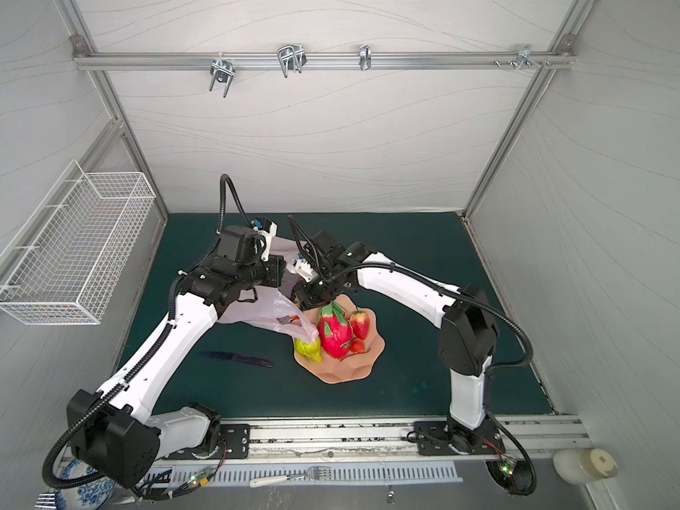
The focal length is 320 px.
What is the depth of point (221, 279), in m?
0.538
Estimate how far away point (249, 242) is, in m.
0.590
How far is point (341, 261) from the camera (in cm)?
64.2
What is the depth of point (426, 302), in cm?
53.0
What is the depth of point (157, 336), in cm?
46.6
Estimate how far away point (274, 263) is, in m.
0.673
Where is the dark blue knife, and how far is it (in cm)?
(245, 360), 88.7 cm
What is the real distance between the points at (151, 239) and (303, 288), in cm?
74.0
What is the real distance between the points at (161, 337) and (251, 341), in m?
0.435
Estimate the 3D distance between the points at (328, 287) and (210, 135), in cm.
64.0
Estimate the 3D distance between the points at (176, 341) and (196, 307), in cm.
5.8
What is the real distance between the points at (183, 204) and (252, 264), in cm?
72.0
